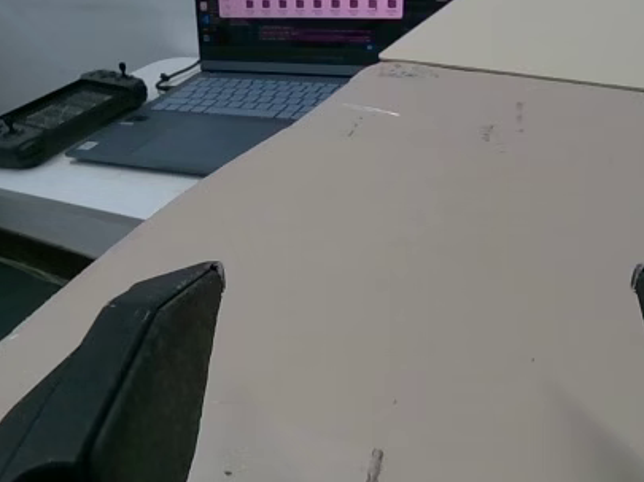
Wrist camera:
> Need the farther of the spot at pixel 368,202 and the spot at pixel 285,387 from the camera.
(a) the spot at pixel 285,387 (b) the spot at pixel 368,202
(b) the spot at pixel 368,202
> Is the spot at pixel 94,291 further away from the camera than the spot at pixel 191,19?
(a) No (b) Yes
(a) No
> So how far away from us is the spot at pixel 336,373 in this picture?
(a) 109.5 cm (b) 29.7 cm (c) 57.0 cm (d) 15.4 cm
(d) 15.4 cm
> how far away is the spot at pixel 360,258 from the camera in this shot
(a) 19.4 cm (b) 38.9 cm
(a) 19.4 cm
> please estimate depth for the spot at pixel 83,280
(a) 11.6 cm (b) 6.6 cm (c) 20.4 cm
(c) 20.4 cm
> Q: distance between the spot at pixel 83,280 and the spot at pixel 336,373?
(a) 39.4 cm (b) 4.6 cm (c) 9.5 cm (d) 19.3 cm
(c) 9.5 cm
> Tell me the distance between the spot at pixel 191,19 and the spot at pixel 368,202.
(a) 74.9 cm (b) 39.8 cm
(a) 74.9 cm
